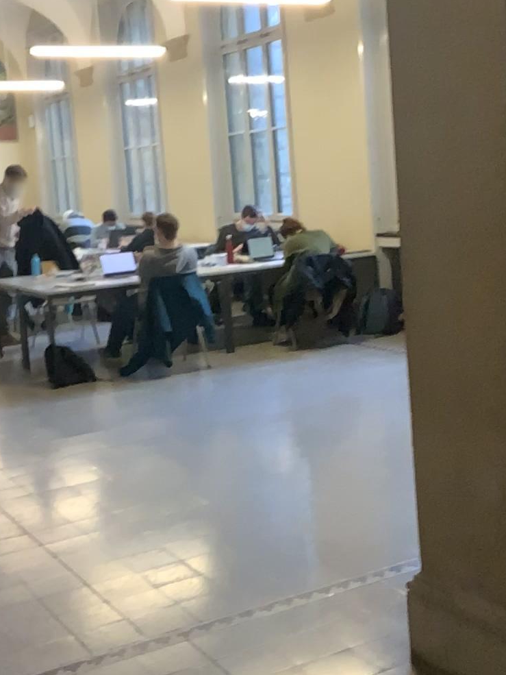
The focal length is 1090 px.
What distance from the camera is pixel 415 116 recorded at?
10.1 ft

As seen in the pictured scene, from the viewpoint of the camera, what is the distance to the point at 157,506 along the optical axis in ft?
16.5

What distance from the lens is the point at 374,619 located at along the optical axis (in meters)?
3.72

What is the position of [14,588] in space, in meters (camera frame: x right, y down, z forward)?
(-0.89, 0.93, 4.20)

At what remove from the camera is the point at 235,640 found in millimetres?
3643

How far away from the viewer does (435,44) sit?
2976 millimetres

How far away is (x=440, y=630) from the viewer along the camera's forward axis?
10.9 feet

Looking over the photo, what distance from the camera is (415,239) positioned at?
3.21 meters

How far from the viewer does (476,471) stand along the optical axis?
3194 millimetres

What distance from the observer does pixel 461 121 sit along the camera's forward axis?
9.77 feet
